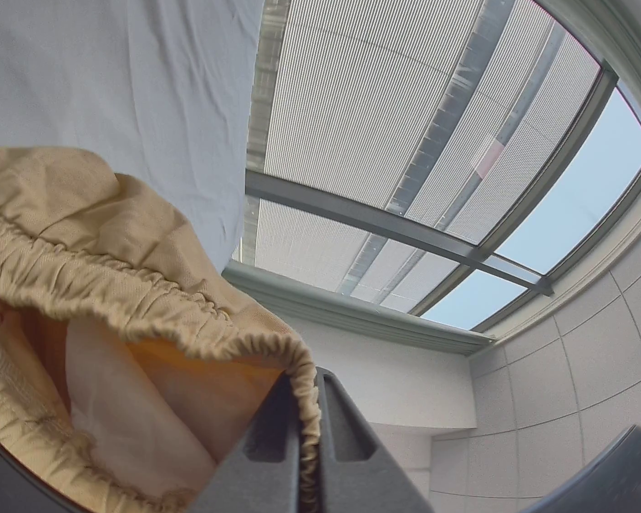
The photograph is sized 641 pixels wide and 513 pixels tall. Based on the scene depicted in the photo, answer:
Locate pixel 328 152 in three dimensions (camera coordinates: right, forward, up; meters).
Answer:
(0.046, 1.218, 0.564)

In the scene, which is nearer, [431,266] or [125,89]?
[125,89]

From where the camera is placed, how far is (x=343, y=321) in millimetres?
2058

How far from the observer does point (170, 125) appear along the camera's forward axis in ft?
1.509

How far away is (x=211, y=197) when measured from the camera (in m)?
0.854

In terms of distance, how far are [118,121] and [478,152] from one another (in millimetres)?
1475

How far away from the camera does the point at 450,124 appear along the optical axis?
3.279 ft

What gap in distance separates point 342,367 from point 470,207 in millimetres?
1616

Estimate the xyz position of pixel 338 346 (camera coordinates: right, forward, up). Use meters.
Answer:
(0.173, 2.085, -0.818)

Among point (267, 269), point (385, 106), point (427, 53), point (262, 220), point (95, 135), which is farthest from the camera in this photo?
point (267, 269)

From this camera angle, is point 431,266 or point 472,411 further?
point 472,411

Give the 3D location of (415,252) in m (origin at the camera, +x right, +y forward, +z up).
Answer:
(0.655, 1.573, 0.024)

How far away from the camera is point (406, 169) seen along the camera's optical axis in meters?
1.227

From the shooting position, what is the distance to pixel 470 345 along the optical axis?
2.216 meters

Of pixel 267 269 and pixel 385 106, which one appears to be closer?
pixel 385 106

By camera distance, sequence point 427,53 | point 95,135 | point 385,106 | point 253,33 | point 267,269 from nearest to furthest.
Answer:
point 95,135 → point 253,33 → point 427,53 → point 385,106 → point 267,269

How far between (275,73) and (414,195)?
39.66 inches

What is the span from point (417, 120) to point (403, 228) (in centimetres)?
64.0

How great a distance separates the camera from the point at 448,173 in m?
1.202

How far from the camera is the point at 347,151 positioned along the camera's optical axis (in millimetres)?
1201

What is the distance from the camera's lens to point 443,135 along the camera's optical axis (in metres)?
1.050

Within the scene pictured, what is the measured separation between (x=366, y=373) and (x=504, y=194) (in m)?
1.781

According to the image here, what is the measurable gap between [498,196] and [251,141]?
151.1 centimetres
